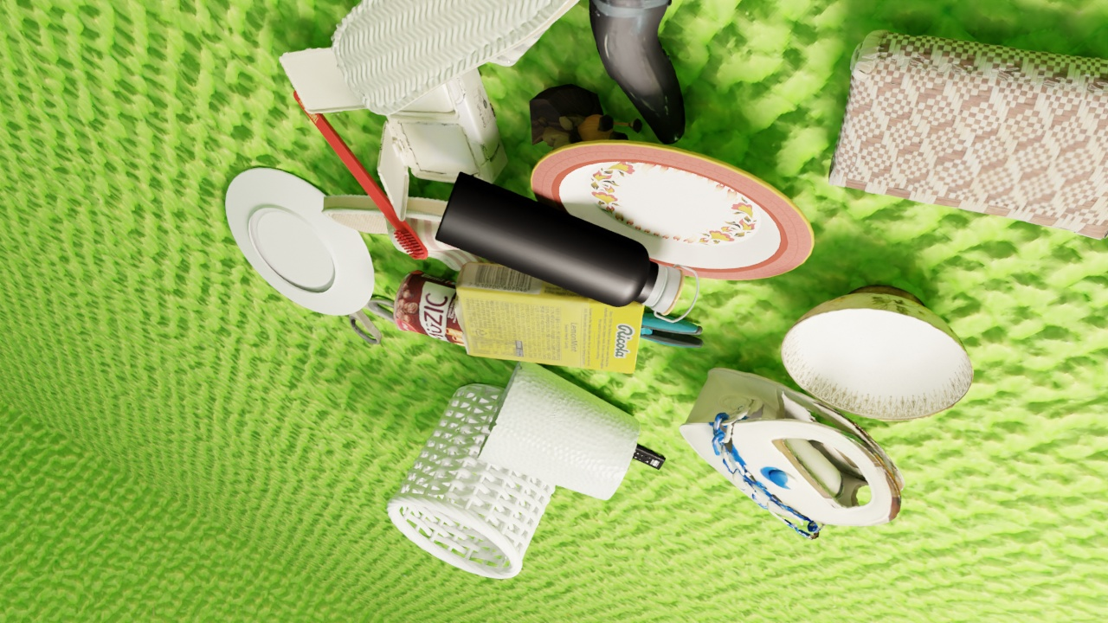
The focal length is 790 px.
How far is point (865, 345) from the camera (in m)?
0.635
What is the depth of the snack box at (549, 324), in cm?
78.0
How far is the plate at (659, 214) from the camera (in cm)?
64.3
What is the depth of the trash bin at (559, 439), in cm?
95.0
